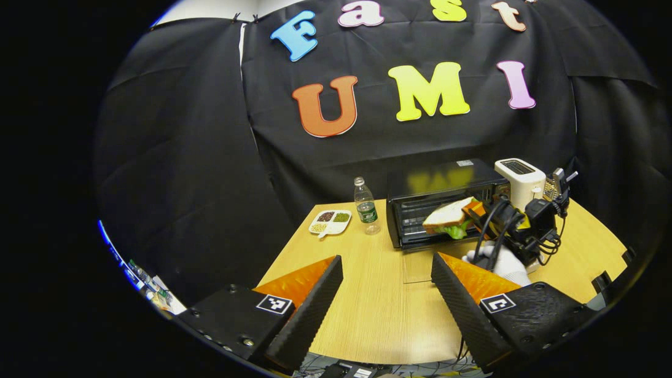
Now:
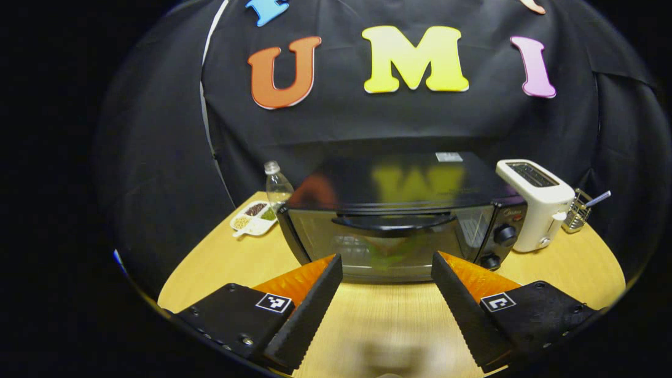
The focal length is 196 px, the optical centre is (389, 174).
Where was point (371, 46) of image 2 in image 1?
[396, 84]
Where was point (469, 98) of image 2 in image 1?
[471, 117]
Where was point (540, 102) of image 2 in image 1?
[524, 112]
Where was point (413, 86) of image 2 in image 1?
[431, 113]
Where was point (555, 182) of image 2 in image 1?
[533, 170]
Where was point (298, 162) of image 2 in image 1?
[349, 178]
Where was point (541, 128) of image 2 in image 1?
[526, 131]
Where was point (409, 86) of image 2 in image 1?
[428, 114]
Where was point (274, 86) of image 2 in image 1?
[323, 118]
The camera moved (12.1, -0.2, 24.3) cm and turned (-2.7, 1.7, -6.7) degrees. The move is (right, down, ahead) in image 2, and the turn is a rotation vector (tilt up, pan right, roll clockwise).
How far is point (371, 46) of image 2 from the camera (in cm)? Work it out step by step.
In image 1: (396, 84)
Lens distortion: too large to triangulate
Depth by eye ~ 50.5 cm
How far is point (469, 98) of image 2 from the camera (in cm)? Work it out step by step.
In image 1: (471, 117)
Lens distortion: too large to triangulate
Depth by eye ~ 55.3 cm
